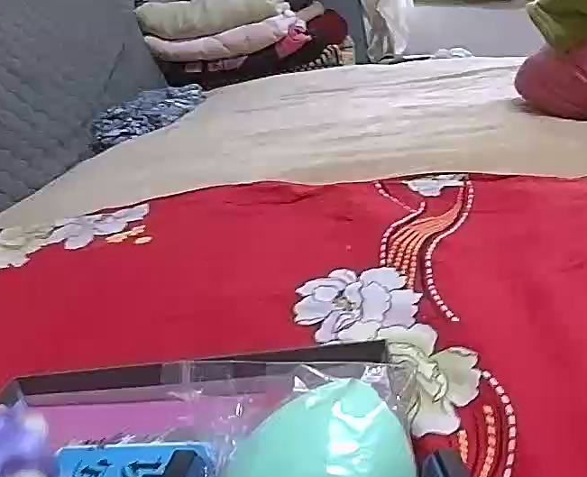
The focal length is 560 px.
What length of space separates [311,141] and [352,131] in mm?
80

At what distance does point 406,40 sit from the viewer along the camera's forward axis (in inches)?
95.09

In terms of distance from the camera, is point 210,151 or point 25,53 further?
point 25,53

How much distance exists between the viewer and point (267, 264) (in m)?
0.525

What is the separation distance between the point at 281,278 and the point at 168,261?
0.141m

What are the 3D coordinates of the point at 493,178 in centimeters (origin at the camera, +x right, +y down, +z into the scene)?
(22.6, -7.2, 60.2)

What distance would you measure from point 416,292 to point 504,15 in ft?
8.437

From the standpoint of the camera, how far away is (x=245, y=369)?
364 mm

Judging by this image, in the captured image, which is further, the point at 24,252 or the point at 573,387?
the point at 24,252

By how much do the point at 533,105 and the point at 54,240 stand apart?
847 millimetres

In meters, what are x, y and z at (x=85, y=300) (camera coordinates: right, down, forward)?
(-0.212, 0.058, 0.533)

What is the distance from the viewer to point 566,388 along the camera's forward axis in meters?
0.302

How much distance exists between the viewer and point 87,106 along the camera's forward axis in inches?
54.06

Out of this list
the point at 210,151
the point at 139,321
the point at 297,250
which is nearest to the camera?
the point at 139,321

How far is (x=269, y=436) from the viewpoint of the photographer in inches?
4.26

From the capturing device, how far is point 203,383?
370mm

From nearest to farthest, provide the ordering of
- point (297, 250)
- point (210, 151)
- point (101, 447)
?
point (101, 447), point (297, 250), point (210, 151)

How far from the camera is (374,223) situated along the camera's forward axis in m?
0.549

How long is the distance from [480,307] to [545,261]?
0.305 feet

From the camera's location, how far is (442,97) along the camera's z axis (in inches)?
45.09

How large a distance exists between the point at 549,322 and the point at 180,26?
1.731 metres

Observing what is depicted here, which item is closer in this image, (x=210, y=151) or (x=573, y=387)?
(x=573, y=387)

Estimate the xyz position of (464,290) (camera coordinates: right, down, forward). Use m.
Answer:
(0.135, 0.039, 0.420)
